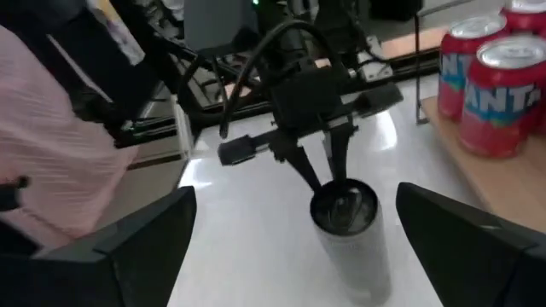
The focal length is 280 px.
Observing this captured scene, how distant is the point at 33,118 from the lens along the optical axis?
74.09 inches

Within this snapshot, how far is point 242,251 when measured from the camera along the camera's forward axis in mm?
403

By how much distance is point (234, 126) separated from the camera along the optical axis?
64.5 cm

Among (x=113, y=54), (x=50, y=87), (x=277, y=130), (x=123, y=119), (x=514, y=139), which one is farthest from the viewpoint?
(x=113, y=54)

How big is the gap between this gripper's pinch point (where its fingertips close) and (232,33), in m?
0.138

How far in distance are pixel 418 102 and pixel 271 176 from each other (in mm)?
267

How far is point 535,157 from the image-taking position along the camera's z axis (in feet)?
0.992

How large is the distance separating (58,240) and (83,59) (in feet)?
5.204

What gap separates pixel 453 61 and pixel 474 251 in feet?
1.051

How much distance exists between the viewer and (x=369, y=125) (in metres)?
0.496

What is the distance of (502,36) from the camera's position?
28.8 centimetres

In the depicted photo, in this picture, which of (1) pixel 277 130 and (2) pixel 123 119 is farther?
(2) pixel 123 119

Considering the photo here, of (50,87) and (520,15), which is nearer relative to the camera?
(520,15)

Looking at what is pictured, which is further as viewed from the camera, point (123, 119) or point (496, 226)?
point (123, 119)

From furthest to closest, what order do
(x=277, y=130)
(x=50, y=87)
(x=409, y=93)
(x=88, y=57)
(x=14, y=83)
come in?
(x=88, y=57)
(x=50, y=87)
(x=14, y=83)
(x=409, y=93)
(x=277, y=130)

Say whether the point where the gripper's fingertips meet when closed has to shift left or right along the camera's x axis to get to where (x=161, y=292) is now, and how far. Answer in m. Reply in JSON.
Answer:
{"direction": "left", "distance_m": 0.042}

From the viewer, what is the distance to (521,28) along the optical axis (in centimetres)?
29.1

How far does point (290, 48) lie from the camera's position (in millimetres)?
249

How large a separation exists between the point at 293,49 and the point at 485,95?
19.6 cm

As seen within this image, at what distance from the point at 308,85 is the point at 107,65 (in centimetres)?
310.3

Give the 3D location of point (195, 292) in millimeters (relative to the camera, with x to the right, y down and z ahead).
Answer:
(-106, 193, 381)

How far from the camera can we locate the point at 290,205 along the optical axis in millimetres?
432

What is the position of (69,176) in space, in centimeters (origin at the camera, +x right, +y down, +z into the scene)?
(-148.0, 16.4, 199.4)

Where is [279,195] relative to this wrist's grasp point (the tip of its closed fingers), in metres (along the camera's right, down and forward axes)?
(0.001, 0.051, 0.346)

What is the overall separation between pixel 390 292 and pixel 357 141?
0.825 ft

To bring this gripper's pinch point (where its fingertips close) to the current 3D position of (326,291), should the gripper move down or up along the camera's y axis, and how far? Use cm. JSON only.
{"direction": "down", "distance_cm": 14.4}

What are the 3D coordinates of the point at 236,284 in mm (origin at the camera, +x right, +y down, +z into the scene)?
(-48, 176, 369)
